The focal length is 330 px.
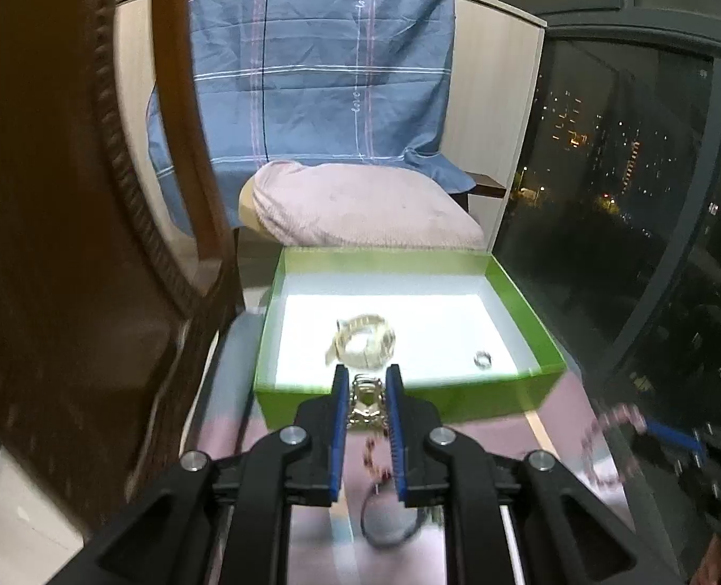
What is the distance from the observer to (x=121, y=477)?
118mm

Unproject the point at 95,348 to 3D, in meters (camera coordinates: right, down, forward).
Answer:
(-0.138, 0.029, 0.125)

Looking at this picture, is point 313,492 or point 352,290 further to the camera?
point 352,290

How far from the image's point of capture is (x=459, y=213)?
21.14 inches

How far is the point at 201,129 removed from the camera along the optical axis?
0.246 m

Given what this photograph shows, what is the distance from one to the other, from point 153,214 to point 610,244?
1.035 m

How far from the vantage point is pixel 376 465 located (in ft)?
0.816

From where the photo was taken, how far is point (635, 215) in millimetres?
629

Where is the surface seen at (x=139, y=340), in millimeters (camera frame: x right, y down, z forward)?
(-138, 30, 167)

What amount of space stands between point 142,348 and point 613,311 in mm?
1016

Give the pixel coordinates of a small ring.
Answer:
[482, 360]

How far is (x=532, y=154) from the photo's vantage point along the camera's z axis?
41.19 inches

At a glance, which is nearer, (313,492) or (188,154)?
(313,492)

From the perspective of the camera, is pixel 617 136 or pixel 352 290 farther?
pixel 617 136

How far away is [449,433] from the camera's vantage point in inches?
3.14

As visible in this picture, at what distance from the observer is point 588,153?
0.780m

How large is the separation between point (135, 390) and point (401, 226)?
383 millimetres

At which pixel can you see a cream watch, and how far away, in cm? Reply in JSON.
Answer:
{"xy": [365, 341], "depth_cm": 34.3}

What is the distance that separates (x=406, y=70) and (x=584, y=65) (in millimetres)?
625
